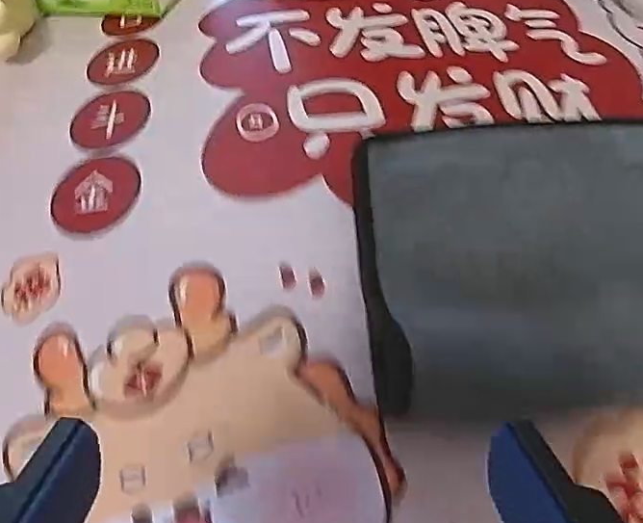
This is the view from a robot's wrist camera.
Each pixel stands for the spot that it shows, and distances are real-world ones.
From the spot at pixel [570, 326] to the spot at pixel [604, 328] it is 1.7 centimeters.
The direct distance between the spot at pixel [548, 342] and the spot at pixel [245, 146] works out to 20.5 centimeters.
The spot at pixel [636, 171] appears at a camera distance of 32.3 centimeters.
